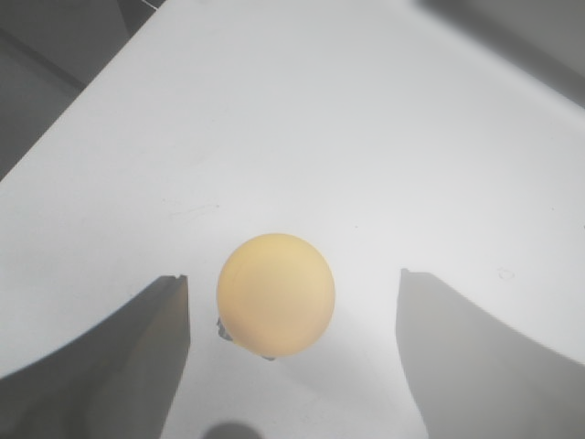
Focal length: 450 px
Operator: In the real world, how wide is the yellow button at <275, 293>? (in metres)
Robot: Something like 0.038 meters.
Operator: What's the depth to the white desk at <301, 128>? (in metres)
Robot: About 0.242 meters.
